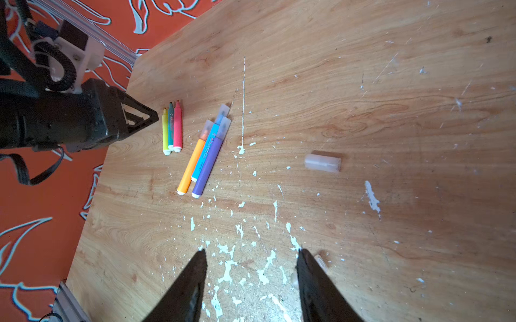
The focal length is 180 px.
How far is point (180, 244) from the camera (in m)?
0.299
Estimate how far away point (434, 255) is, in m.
0.142
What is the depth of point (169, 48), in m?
0.534
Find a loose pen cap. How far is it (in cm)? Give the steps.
Location: (322, 163)
Endpoints: (304, 160), (340, 165)
Apparent size = sqrt((340 - 304)^2 + (165 - 160)^2) = 36 px
Actual size: about 3.8 cm
Distance from the camera = focal length * actual size / apparent size = 180 * 3.8 / 36 = 19.0 cm
